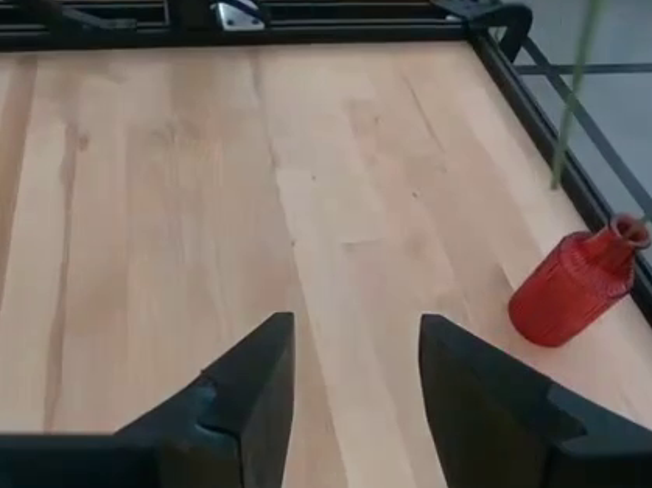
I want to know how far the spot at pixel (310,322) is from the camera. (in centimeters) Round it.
41
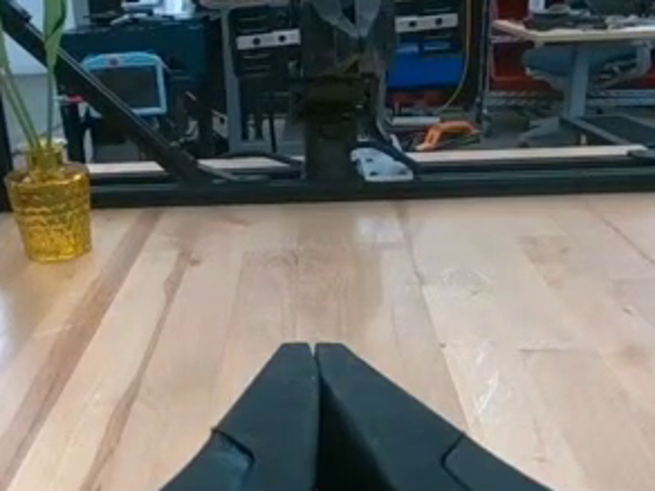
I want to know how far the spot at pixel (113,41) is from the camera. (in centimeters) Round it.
265
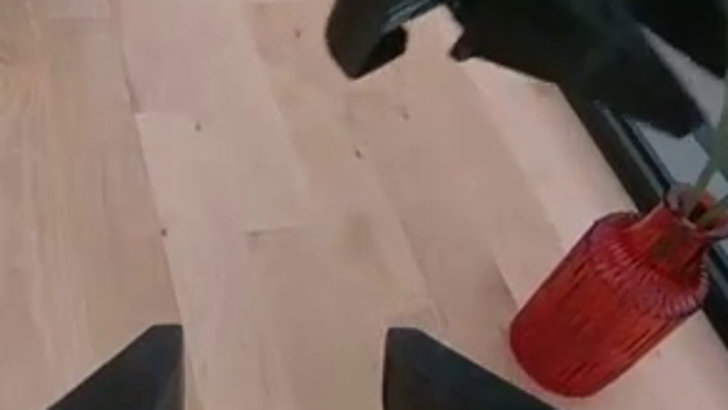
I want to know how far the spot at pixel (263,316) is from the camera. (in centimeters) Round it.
42
